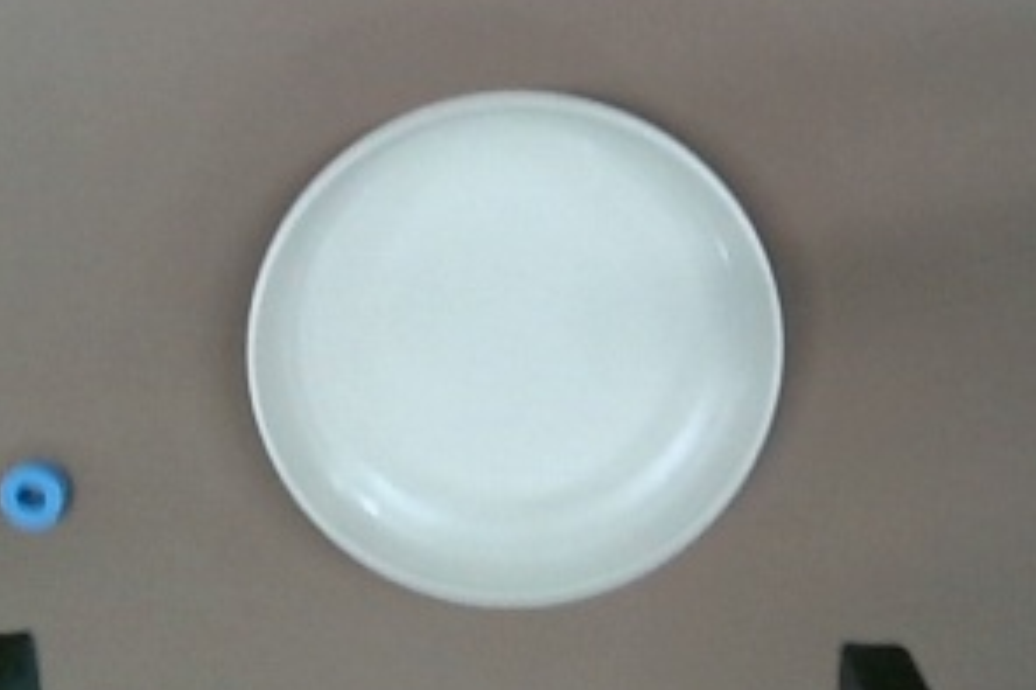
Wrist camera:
**Does the beige plate stretch wider than 300mm? Write 1 for yes and 0 for no.**
0

